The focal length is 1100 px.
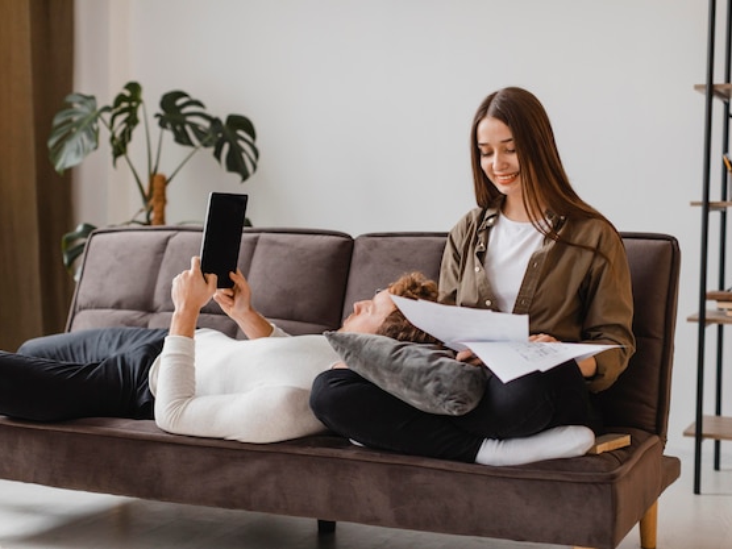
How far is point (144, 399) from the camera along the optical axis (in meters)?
2.56

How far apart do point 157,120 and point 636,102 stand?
202 cm

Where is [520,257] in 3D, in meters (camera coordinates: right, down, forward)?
(0.34, -0.04, 2.41)

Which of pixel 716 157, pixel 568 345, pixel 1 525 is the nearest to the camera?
pixel 568 345

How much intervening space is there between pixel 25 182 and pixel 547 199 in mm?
2693

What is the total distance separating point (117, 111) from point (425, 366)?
276 centimetres

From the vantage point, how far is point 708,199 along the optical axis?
3.42 metres

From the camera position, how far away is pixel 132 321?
306 cm

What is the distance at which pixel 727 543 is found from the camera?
2.72 m

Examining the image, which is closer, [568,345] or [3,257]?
[568,345]

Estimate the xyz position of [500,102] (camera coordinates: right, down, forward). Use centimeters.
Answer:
(29, -37, 236)

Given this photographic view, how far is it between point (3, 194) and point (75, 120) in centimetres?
43

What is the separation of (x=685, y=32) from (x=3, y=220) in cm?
268

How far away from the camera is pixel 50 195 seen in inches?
182

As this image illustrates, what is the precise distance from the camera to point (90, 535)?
8.90ft

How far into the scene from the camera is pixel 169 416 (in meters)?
2.31

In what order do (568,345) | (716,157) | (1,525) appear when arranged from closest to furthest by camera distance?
1. (568,345)
2. (1,525)
3. (716,157)

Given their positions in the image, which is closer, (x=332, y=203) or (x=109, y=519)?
(x=109, y=519)

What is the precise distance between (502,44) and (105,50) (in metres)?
1.74

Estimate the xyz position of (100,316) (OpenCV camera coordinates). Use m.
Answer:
(-0.75, 0.12, 3.10)

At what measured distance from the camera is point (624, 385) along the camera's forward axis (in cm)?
245

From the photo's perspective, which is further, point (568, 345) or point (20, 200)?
point (20, 200)

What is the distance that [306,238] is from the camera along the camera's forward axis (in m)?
2.93
